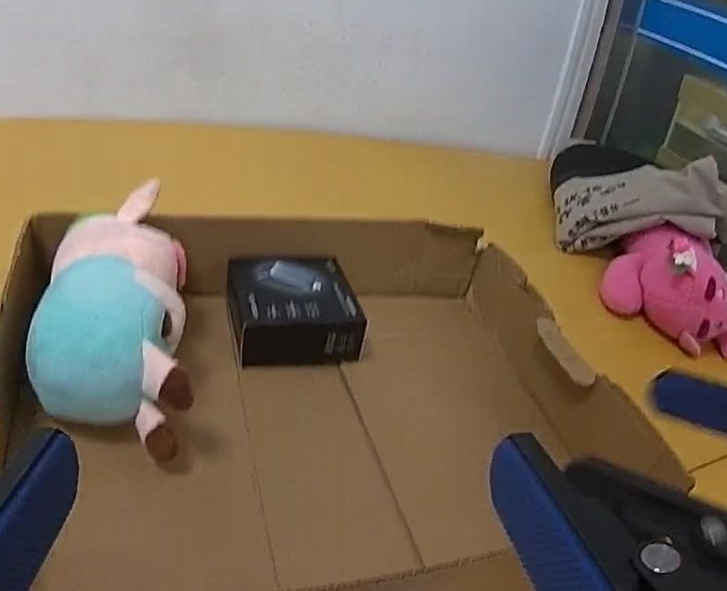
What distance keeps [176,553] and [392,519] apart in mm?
143

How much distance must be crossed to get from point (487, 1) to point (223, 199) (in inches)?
25.72

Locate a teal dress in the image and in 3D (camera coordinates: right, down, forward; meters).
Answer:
(102, 317), at (-0.156, 0.015, 0.322)

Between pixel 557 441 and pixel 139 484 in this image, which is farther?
pixel 557 441

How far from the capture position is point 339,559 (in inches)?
13.01

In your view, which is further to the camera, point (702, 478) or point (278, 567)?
point (702, 478)

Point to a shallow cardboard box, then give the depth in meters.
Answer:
(526,317), 0.528 meters

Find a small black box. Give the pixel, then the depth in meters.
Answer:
[295,308], 0.460 meters

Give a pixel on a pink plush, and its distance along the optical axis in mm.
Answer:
[676,289], 639 mm

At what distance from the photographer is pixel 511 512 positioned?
4.09 inches

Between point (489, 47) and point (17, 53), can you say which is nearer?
point (17, 53)

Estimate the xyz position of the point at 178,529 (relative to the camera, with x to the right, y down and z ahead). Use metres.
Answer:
(-0.108, 0.143, 0.316)

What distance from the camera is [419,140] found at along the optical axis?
3.601ft

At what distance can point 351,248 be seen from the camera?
1.817ft

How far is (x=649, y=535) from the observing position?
114mm

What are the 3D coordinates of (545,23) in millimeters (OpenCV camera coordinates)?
(382, -537, 1033)

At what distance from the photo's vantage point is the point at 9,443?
32.0cm

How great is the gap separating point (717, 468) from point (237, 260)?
1.704ft

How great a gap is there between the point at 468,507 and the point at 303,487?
0.390 ft

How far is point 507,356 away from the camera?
0.548m

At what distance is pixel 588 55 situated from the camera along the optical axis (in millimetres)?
1098
